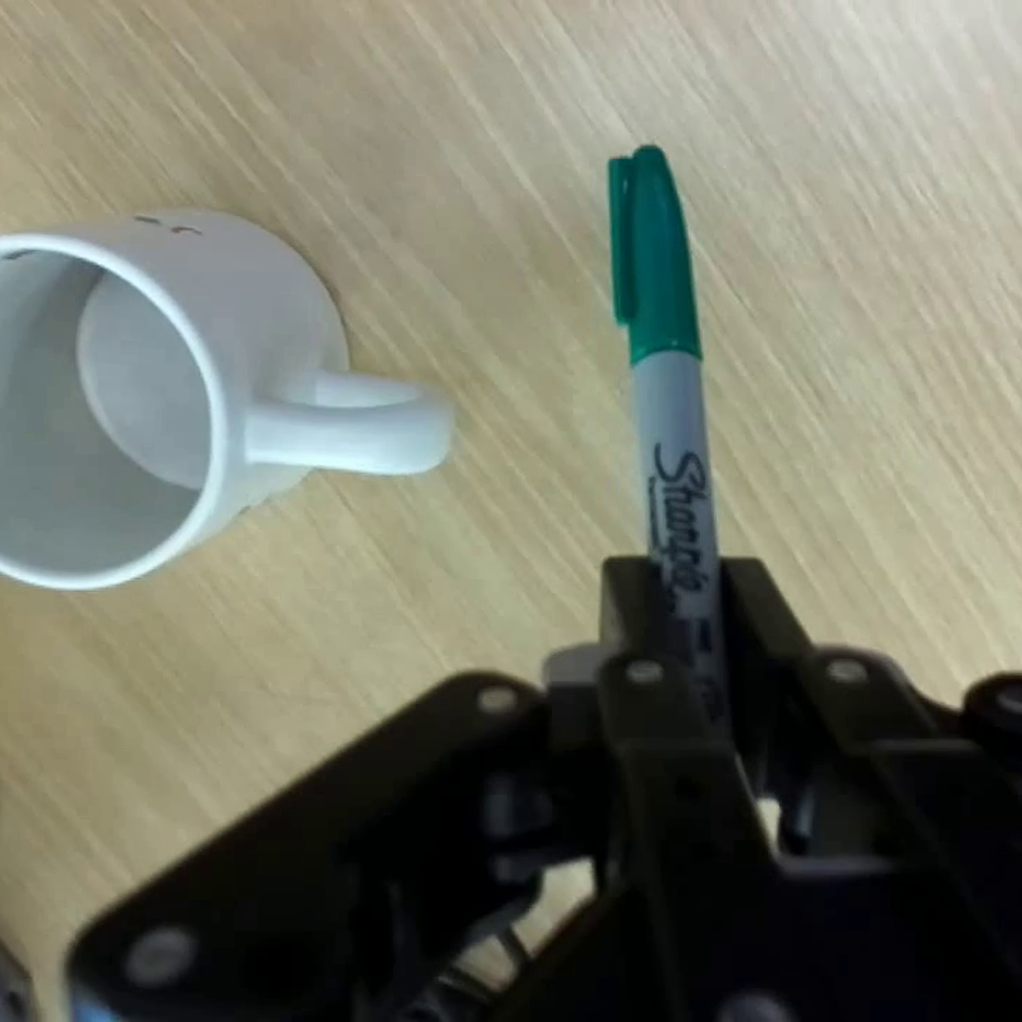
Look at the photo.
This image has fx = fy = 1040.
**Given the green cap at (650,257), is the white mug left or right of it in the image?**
left

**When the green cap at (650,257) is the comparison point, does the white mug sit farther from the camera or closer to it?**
farther

